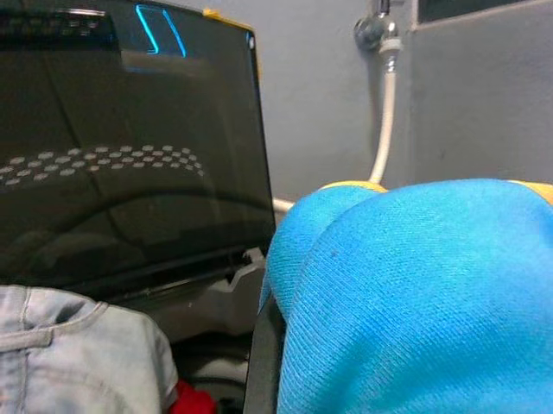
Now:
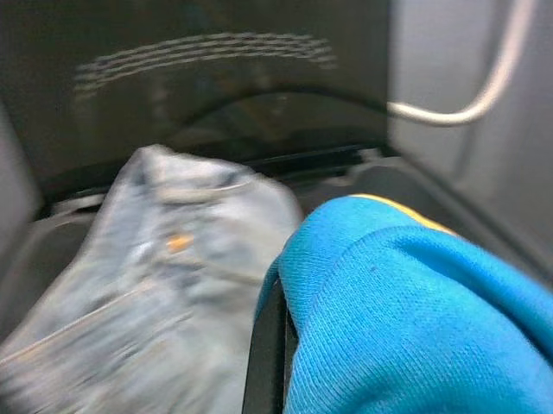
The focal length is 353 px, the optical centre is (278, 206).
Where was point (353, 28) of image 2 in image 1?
[221, 136]
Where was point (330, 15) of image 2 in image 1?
[194, 125]
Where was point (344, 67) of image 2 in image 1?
[217, 171]
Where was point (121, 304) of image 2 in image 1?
out of view
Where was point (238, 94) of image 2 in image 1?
[104, 205]
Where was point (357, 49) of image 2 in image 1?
[227, 154]
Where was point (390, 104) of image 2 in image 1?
[271, 202]
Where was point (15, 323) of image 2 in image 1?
out of view
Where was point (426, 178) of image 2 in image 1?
hidden
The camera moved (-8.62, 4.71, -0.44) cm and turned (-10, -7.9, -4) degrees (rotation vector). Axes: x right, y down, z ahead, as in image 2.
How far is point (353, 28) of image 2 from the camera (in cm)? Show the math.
Same point in image 1: (221, 136)
Lens distortion: small
Without the rotation = (221, 136) rotated by (10, 7.9, 4) degrees = (276, 68)
Shift in x = 276 - 353 = -77 px
Pixels from centre = 276 - 278 = -2 px
Depth = (focal length * move right - pixels from centre * move ahead) / shift = (353 * (-8.62) - (-2) * (-0.44)) / (-77) = (-3042.86 - 0.88) / (-77) = -3043.74 / (-77) = 39.5 cm
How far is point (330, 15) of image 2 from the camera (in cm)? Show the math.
Same point in image 1: (194, 125)
Lens distortion: small
Without the rotation = (194, 125) rotated by (10, 7.9, 4) degrees = (249, 55)
Shift in x = 249 - 330 = -81 px
Pixels from centre = 249 - 278 = -29 px
Depth = (focal length * move right - pixels from centre * move ahead) / shift = (353 * (-8.62) - (-29) * (-0.44)) / (-81) = (-3042.86 - 12.76) / (-81) = -3055.62 / (-81) = 37.7 cm
